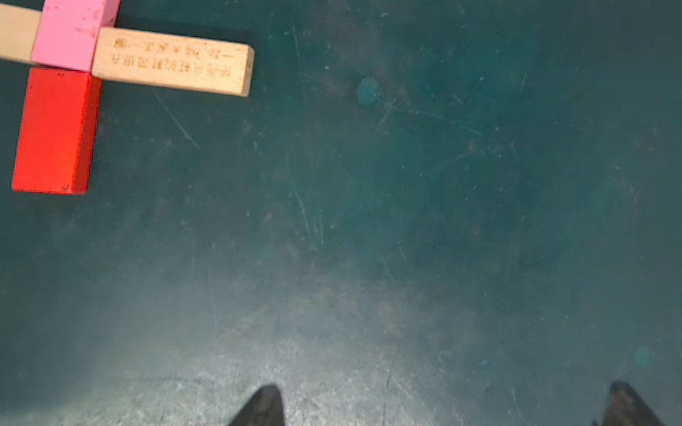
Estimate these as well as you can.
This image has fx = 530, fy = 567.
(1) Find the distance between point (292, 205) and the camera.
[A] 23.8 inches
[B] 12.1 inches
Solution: B
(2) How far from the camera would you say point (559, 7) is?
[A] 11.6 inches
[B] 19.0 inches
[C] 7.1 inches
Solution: A
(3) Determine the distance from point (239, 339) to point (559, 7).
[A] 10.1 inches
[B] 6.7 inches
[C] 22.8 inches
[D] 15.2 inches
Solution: A
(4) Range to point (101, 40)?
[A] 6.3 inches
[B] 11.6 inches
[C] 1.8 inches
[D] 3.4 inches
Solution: B
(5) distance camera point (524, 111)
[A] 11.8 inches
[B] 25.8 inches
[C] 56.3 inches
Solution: A
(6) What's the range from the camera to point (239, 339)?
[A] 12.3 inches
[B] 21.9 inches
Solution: A
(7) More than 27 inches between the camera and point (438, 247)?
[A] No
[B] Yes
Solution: A
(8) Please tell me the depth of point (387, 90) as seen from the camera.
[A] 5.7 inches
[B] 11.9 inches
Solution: B
